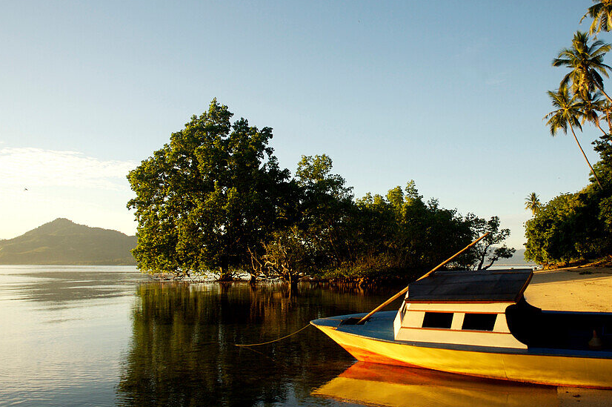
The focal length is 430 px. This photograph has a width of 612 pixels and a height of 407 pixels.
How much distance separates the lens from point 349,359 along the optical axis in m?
13.1

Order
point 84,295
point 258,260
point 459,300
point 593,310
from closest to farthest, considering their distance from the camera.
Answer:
point 459,300 → point 593,310 → point 84,295 → point 258,260

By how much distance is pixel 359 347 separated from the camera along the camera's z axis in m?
11.8

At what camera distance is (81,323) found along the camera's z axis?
21.0 meters

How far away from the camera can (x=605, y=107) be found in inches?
1668

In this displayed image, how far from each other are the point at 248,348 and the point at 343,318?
12.2 feet

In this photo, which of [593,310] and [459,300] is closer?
[459,300]

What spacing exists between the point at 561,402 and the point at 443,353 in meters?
2.51

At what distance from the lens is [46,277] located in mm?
67702

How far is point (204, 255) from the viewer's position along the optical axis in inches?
1505

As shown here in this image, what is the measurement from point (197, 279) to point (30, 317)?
4018 cm

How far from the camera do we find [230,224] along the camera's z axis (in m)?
39.1

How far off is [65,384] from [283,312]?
14.0 meters

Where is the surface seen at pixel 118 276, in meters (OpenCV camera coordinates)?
(-31.03, 12.08, 74.20)

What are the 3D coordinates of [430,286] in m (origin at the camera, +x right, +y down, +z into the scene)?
(3.23, 2.16, 10.93)

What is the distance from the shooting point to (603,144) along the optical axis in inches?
1581

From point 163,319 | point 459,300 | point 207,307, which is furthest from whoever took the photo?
point 207,307

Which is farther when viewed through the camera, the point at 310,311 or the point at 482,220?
the point at 482,220

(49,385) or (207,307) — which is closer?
(49,385)

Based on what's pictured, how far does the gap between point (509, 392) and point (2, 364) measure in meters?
14.4

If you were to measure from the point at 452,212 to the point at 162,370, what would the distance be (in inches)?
1779

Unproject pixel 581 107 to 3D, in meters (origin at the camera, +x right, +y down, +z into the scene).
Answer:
(29.39, -10.28, 43.34)

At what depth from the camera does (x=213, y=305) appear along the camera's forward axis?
94.8 ft
